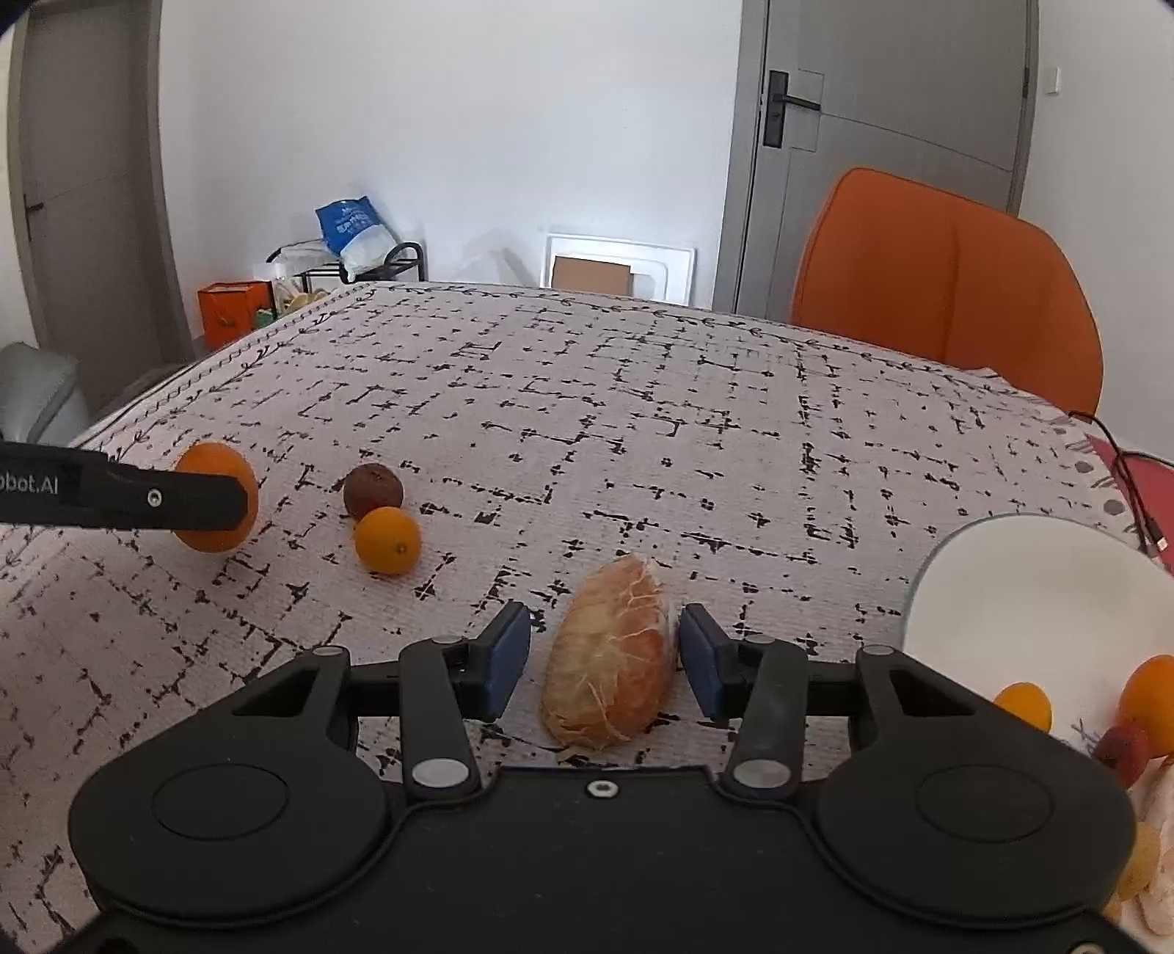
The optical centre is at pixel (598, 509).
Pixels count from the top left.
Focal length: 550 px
Q1. in camera coordinates (x right, y down, z forward), what is the position of the peeled segment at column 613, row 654? use cm.
A1. (0.2, 3.8, 12.0)

